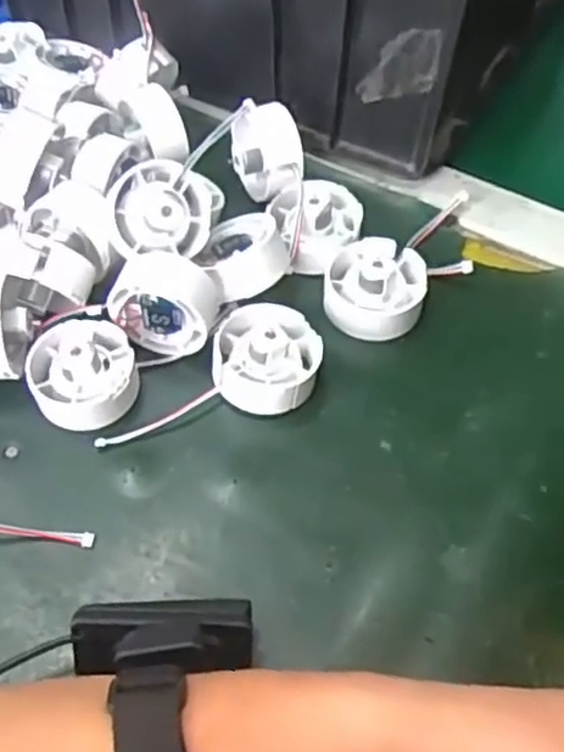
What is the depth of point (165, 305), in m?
0.406
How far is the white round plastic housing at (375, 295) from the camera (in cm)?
44.3
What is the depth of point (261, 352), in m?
0.400
